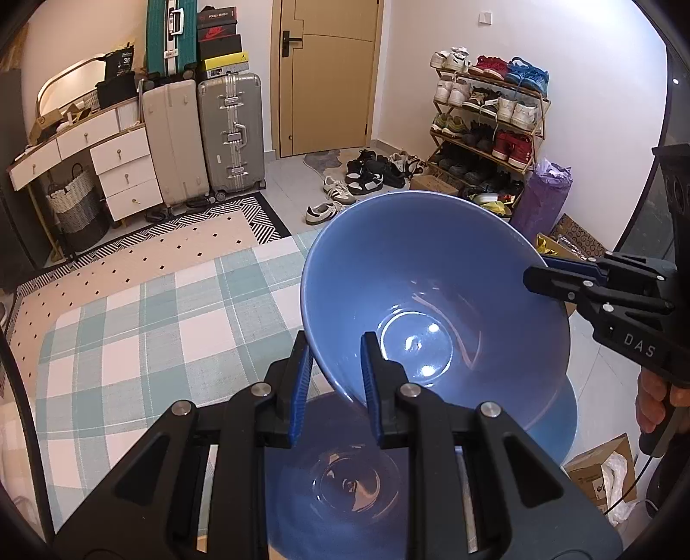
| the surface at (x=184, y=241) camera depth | 1.37 m |
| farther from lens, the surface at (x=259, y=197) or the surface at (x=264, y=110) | the surface at (x=264, y=110) |
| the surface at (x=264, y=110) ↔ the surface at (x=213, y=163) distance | 0.96 m |
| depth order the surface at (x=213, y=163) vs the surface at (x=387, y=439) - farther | the surface at (x=213, y=163) |
